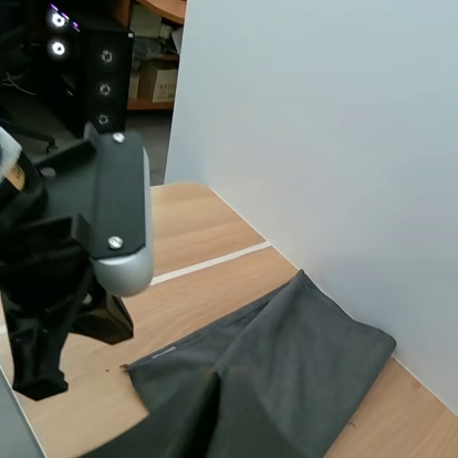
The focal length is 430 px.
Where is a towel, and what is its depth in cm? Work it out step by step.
Pixel: (297, 347)
Edge pixels: (205, 326), (344, 426)
Span in the image = sqrt((344 - 205)^2 + (426 - 326)^2) = 171 px
True span ≈ 21.3 cm
Depth = focal length * true span / span in the image = 430 * 21.3 / 171 = 53.6 cm
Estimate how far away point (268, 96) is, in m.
0.669
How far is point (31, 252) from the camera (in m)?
0.208
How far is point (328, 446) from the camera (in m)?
0.485
